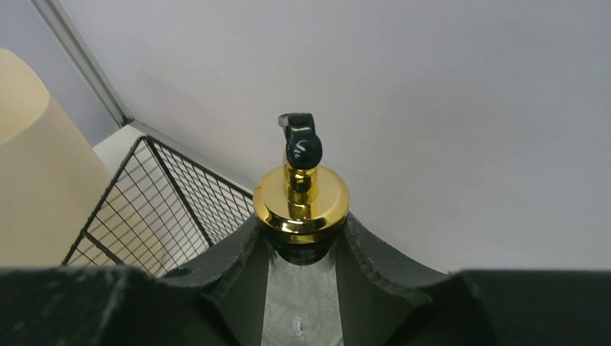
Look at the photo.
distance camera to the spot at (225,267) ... 8 centimetres
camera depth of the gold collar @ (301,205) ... 11 centimetres
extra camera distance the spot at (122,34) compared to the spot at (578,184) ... 23 centimetres
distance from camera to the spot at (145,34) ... 43 centimetres
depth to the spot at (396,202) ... 36 centimetres
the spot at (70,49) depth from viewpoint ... 56 centimetres
